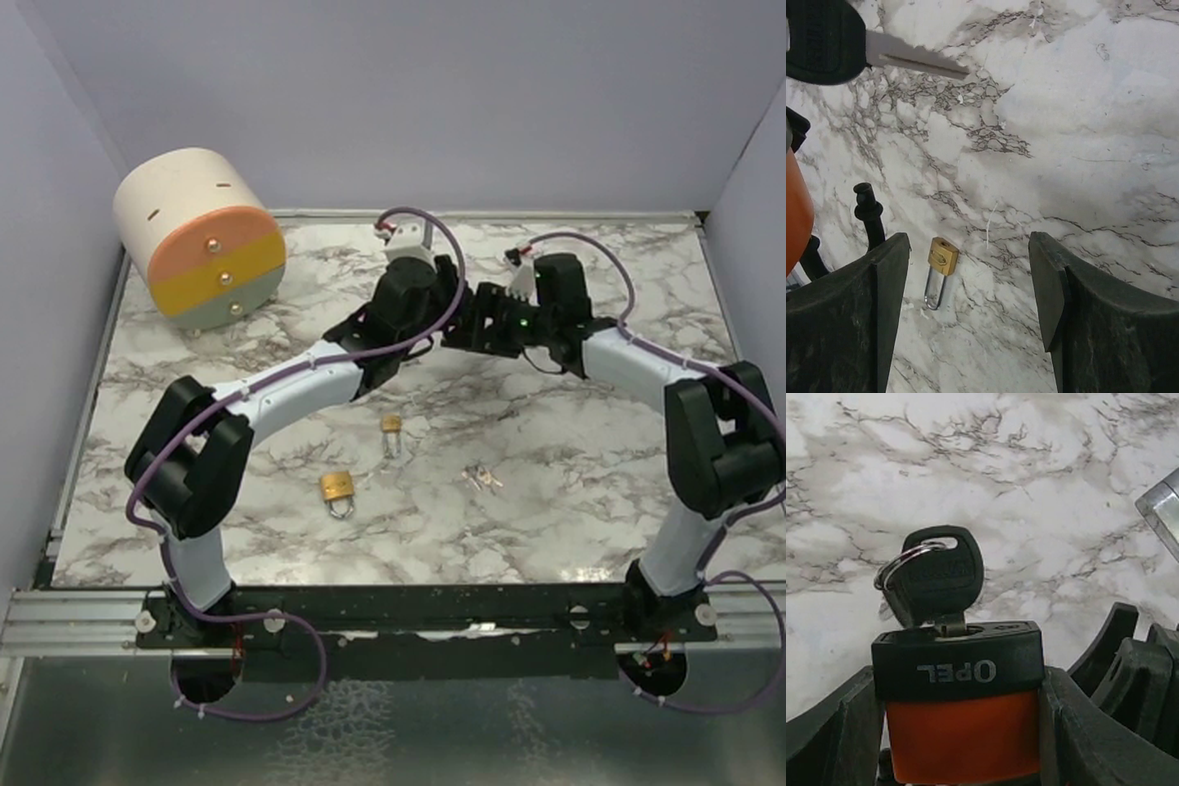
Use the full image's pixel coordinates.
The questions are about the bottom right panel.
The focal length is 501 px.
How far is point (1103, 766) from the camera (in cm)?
7.6
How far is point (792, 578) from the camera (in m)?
0.317
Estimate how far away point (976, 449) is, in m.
0.423
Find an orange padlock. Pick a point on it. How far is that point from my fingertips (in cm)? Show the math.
Where the fingertips would meet: pixel (960, 679), depth ~ 14.9 cm
Orange padlock: pixel (959, 745), depth ~ 13.3 cm
Forward = object depth - fingertip depth = 13.3 - 14.9 = -1.6 cm
Right of the fingertips ~ 0.0 cm
Down from the fingertips ~ 1.6 cm
Total distance = sqrt(forward**2 + right**2 + down**2) = sqrt((-1.6)**2 + 0.0**2 + 1.6**2) = 2.3 cm
